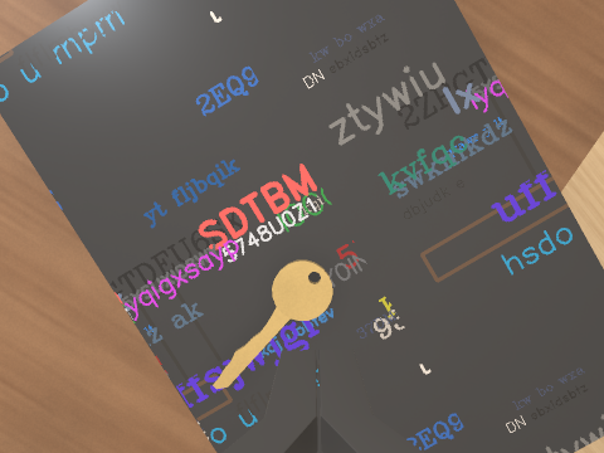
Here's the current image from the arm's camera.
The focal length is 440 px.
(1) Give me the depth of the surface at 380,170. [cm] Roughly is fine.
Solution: About 14 cm
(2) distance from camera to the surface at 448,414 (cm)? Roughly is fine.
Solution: About 14 cm
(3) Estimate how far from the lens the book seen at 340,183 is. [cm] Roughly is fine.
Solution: About 14 cm
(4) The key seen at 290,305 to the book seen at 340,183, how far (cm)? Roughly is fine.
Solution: About 4 cm
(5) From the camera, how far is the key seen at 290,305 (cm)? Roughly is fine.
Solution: About 14 cm
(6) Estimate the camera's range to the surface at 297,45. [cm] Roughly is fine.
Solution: About 14 cm
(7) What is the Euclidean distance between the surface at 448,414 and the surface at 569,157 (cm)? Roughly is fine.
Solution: About 10 cm
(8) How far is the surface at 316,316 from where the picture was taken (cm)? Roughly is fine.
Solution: About 14 cm
